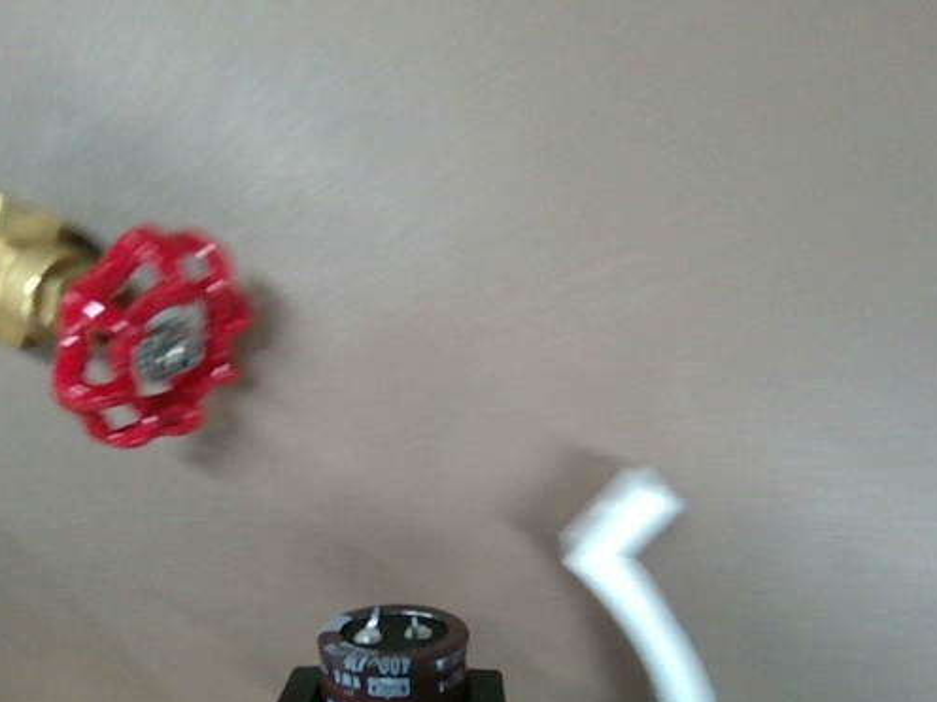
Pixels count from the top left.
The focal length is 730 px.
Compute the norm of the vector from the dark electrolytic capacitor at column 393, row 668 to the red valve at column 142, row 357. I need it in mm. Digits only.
83
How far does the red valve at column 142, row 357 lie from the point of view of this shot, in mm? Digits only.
153
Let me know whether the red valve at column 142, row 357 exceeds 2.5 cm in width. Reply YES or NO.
YES.
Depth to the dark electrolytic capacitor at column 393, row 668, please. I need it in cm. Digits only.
13.4
